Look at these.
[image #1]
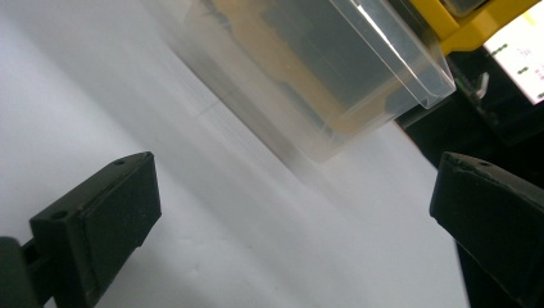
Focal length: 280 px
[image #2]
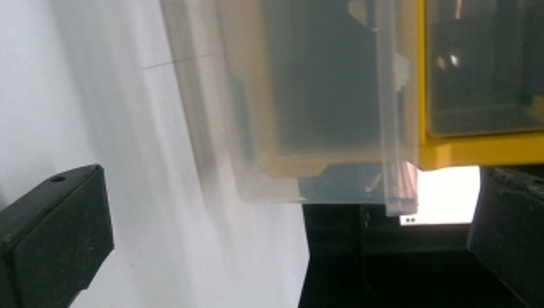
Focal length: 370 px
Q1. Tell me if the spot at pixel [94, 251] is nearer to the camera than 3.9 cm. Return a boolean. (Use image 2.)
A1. False

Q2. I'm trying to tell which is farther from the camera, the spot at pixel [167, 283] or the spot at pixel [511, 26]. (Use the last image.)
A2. The spot at pixel [511, 26].

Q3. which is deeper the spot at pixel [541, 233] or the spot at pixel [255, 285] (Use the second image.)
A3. the spot at pixel [255, 285]

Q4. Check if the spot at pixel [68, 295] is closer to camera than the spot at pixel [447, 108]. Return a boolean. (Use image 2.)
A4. True

